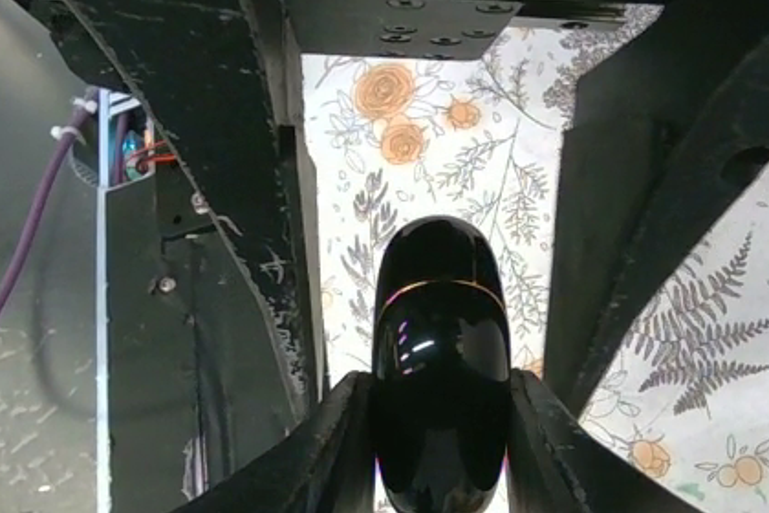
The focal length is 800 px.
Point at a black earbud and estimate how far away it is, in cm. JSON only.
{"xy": [440, 414], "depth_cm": 12.5}
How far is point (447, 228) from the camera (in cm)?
14.2
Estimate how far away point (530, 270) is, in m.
0.42
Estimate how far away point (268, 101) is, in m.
0.11
